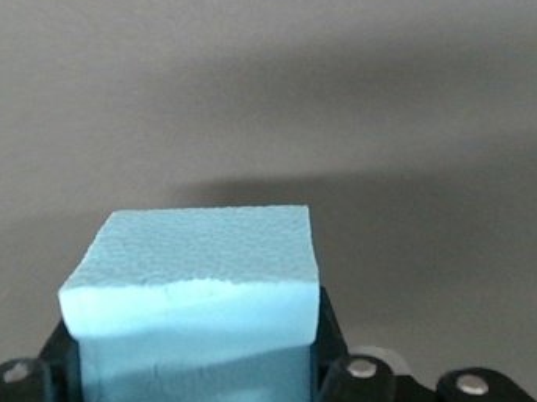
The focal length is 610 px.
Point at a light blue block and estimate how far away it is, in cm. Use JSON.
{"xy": [191, 304], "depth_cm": 12.9}
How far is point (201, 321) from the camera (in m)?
0.129
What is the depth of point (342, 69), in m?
0.228
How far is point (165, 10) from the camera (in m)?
0.225
